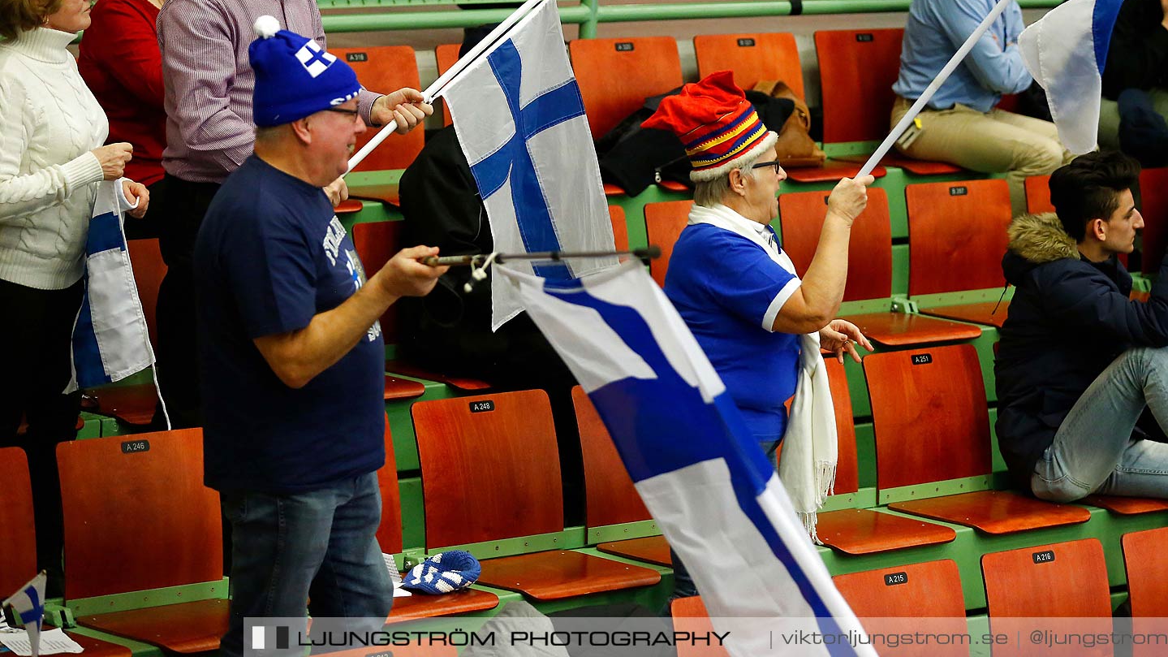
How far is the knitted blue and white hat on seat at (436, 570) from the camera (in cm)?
852.3
